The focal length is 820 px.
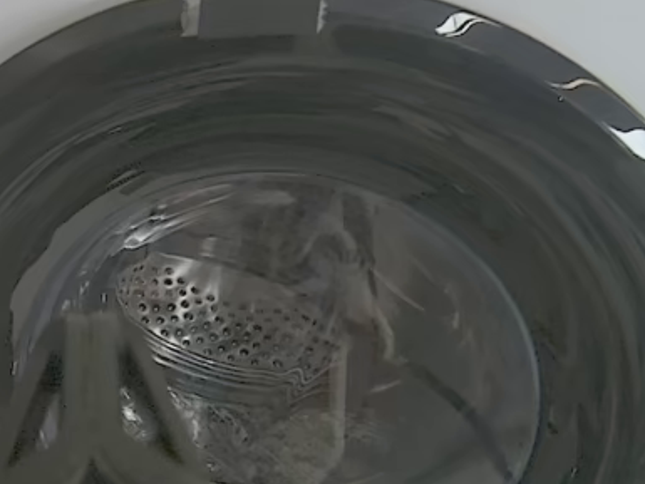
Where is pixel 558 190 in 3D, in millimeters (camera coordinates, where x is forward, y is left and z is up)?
(406, -102, 23)

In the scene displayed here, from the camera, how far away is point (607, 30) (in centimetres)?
39.6

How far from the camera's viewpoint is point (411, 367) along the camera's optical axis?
48.3cm

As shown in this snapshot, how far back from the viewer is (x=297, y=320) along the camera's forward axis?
0.49m

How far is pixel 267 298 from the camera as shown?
48.6 cm

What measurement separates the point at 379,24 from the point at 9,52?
0.18 metres

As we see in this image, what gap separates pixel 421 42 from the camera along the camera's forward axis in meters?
0.37

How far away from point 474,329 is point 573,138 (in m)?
0.11

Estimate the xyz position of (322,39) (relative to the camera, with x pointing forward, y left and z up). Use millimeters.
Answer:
(372, 1, 88)

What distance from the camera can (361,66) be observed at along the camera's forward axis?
37.9 centimetres

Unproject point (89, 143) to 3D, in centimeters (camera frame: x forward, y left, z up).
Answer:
(40.3, 11.6, 5.1)

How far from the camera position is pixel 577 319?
1.424 ft

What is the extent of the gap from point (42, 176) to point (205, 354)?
157 mm

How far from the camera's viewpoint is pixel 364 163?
41.1cm

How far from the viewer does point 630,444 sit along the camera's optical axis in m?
0.46

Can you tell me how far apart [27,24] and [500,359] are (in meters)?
0.29
